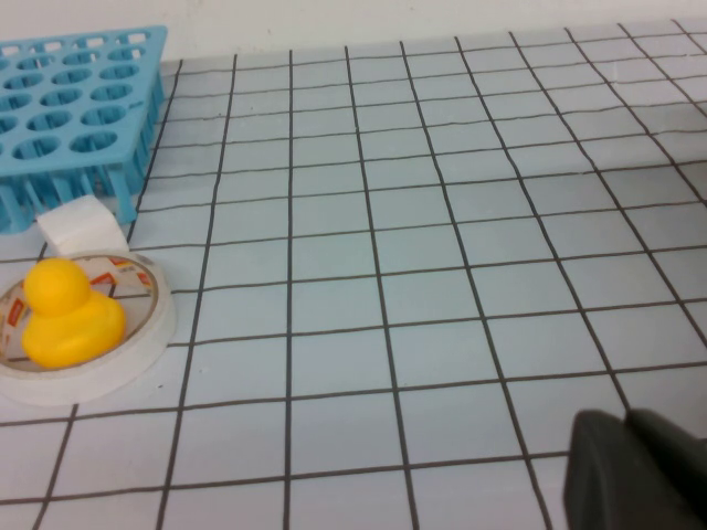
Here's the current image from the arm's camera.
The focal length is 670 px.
- Report the depth value at the white cube at x=80, y=228. Reply in plain English.
- About 13.9 inches.
- The tape roll at x=133, y=353 and the point at x=658, y=481: which of them is farther from the lens? Reply in plain English.
- Farther: the tape roll at x=133, y=353
- How far is the point at x=512, y=396 from me, looking through this camera? Reply in plain English.
- 11.5 inches.
- Depth reading at the yellow rubber duck at x=69, y=315? Reply in plain English.
- Depth: 11.9 inches.
- If you measured from the camera, would the point at x=34, y=17 or the point at x=394, y=124 be closer? Reply in plain English.
- The point at x=394, y=124 sits closer.
- How far is the point at x=74, y=97 from me, looking through this camera? Reply in plain English.
- 17.0 inches.
- Distance of the point at x=418, y=264 from the lens? Reply in plain English.
- The point at x=418, y=264 sits about 14.2 inches away.
- Need depth of the point at x=582, y=490 from the camera. Reply in plain English.
- It's about 4.1 inches away.
